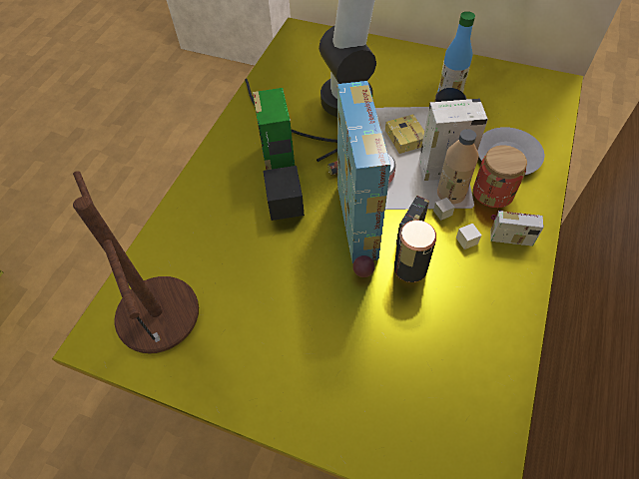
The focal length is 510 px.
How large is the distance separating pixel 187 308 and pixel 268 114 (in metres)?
0.414

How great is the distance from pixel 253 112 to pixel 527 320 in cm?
79.1

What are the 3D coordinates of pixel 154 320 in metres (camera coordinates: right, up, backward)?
(-0.306, -0.151, -0.944)

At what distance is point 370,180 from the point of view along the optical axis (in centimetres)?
80.6

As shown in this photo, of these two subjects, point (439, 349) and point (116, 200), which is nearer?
point (439, 349)

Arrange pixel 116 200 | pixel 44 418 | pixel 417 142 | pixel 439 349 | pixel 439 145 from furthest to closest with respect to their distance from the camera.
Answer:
pixel 116 200 > pixel 44 418 > pixel 417 142 > pixel 439 145 > pixel 439 349

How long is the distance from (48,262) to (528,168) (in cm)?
167.5

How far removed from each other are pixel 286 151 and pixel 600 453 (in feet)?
2.723

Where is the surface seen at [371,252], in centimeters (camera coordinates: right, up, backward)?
(10.2, -2.6, -98.9)

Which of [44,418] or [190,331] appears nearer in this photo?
[190,331]

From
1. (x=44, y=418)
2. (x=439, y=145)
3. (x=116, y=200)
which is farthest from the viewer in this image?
(x=116, y=200)

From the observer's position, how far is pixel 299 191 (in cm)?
103.6

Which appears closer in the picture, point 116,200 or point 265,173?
point 265,173

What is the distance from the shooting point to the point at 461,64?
44.79 inches

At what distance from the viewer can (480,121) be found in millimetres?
987

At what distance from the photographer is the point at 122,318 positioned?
94.8cm

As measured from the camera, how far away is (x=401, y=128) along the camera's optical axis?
46.33 inches

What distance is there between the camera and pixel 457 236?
1.031 m

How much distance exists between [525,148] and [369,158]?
54.7 cm

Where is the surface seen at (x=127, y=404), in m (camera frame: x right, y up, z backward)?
(-0.600, -0.516, -1.592)

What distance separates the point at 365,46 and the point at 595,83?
171.6 centimetres

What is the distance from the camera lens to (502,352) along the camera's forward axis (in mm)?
903

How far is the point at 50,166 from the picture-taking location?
2.165 metres
